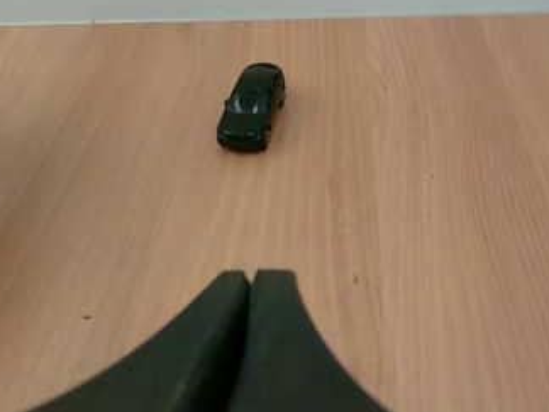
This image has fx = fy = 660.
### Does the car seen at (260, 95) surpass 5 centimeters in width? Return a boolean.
False

